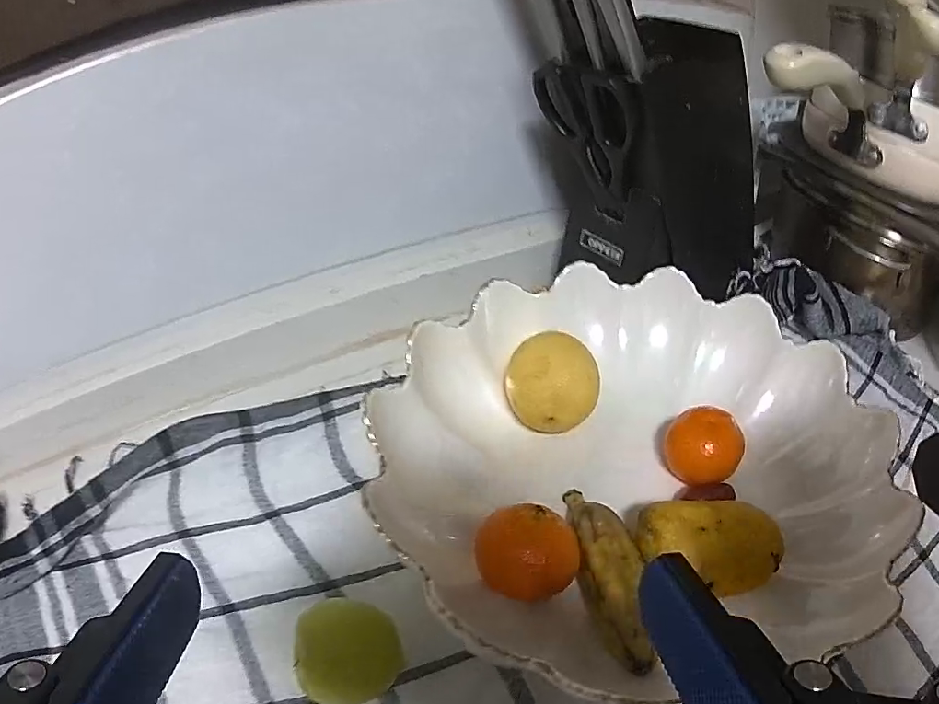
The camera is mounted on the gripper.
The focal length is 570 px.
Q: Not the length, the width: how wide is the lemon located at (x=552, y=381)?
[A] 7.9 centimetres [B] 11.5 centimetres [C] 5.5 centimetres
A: [C] 5.5 centimetres
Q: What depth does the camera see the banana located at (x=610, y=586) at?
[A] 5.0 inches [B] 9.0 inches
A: [B] 9.0 inches
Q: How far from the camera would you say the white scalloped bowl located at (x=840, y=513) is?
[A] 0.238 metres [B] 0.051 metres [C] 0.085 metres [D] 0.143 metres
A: [A] 0.238 metres
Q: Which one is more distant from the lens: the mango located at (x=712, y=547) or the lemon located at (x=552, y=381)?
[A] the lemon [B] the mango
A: [A] the lemon
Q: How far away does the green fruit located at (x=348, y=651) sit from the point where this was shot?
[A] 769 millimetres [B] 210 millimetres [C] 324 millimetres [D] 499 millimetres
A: [B] 210 millimetres
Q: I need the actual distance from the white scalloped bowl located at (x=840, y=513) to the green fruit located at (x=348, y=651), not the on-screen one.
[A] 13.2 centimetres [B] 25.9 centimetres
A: [B] 25.9 centimetres
